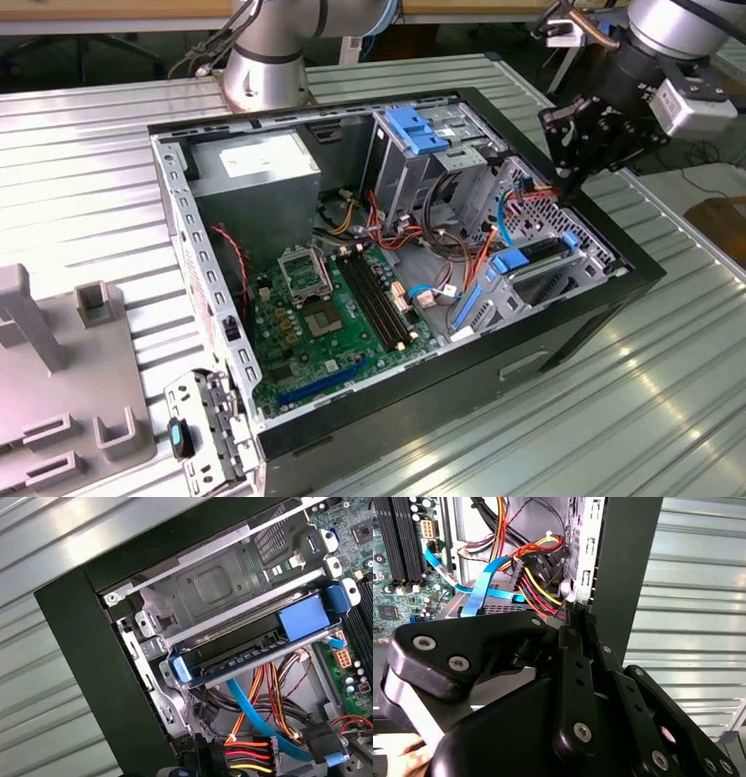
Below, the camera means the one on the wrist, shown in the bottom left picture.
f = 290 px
viewer distance to the silver drive cage seen at (215,590): 0.336 m
closest to lens, the surface at (103,716) or the surface at (66,724): The surface at (103,716)
sensor-to-surface at (60,519) distance: 0.340 m
farther object (the surface at (1,628) | the surface at (310,613)): The surface at (1,628)
closer to camera (the surface at (137,516) vs the surface at (188,519)): The surface at (188,519)
the silver drive cage seen at (215,590) / the surface at (188,519) distance: 0.176 m
